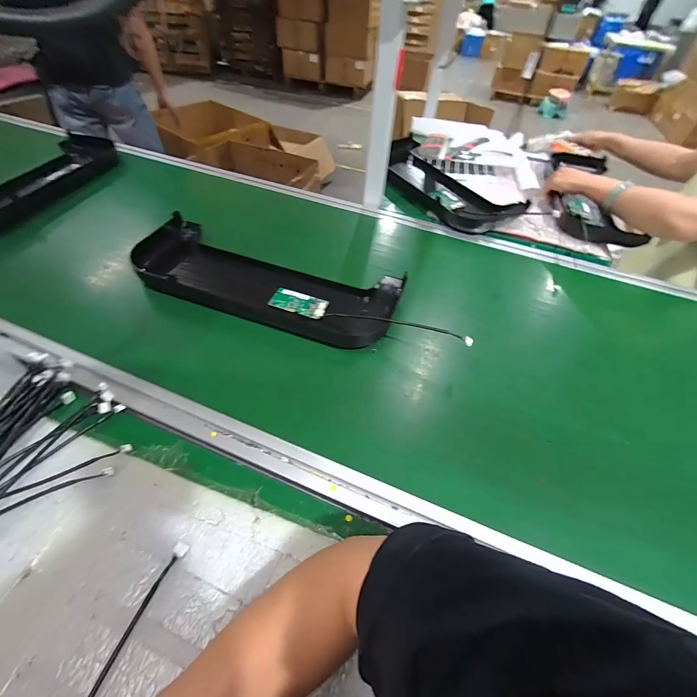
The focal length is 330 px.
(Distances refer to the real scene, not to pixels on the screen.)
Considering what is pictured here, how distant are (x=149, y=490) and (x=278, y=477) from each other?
140mm

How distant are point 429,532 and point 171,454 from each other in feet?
1.030

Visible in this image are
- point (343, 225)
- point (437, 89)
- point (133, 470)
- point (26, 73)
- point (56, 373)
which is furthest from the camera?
point (26, 73)

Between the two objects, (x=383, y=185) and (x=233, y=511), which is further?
(x=383, y=185)

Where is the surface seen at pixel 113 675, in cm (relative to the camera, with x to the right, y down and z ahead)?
(-19.3, 26.8, 26.9)

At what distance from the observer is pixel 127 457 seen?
383 mm

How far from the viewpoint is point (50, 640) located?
283 mm

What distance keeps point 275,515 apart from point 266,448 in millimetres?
90

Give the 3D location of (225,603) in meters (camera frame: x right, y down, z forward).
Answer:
(-0.115, 0.238, 0.306)

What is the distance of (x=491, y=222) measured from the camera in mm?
777

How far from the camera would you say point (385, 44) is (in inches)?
24.18

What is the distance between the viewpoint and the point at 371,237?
78.8 cm

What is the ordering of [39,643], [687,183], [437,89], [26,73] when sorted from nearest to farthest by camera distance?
1. [39,643]
2. [687,183]
3. [437,89]
4. [26,73]

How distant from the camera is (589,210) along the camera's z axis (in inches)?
33.46

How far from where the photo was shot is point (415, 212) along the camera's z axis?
847 millimetres

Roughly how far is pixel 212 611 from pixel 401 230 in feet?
2.519

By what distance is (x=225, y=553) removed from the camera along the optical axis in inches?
13.12

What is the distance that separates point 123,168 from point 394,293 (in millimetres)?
831

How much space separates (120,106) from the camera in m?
1.401

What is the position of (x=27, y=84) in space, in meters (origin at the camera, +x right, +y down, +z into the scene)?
(-1.521, -1.248, 1.553)

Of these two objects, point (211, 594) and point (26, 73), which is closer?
point (211, 594)

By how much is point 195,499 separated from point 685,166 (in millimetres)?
1380

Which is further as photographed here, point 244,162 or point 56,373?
point 244,162
